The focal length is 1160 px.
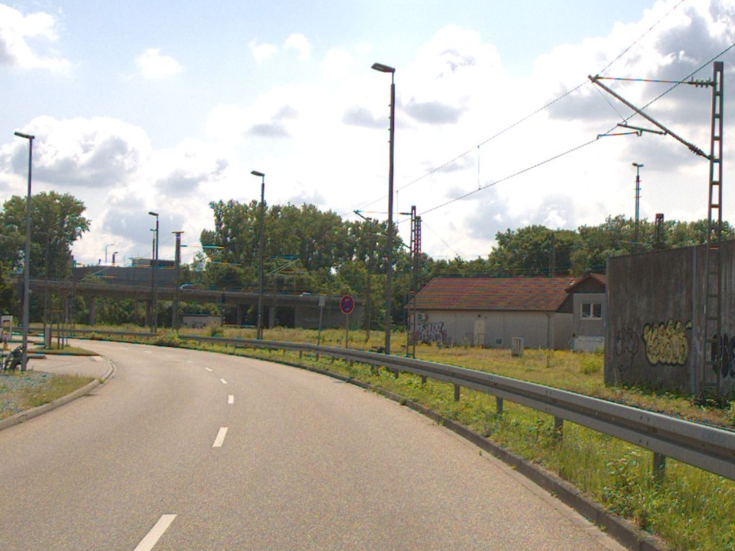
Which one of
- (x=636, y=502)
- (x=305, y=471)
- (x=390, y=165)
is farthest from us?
(x=390, y=165)

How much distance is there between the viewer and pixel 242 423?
19212 millimetres

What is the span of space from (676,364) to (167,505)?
25389mm

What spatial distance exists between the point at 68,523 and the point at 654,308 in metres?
27.7

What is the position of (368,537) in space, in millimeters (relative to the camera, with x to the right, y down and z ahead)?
(9, 1860, 8597)

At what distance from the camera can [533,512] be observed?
31.9 ft

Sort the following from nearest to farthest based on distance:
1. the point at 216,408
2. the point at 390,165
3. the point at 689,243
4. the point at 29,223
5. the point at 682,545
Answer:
the point at 682,545 → the point at 216,408 → the point at 689,243 → the point at 29,223 → the point at 390,165

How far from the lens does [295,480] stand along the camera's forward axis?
11.9 m

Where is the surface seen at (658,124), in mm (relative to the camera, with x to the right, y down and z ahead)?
(6762, -3331, 26927)

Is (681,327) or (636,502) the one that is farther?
(681,327)

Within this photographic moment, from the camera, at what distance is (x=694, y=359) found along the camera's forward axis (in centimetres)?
3224

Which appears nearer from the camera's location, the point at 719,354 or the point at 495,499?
the point at 495,499

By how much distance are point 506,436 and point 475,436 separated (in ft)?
5.07

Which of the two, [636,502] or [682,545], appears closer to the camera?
[682,545]

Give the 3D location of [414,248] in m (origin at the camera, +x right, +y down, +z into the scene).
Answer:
(2.40, -1.30, 59.18)

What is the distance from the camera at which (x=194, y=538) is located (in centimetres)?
855

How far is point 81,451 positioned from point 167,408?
26.1ft

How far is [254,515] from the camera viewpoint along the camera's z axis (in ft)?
31.7

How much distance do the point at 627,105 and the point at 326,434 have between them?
13.2 metres

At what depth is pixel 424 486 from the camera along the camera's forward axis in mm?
11375

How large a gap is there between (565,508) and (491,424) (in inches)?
229

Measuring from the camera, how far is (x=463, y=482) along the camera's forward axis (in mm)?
11666

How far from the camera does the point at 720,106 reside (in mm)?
27086
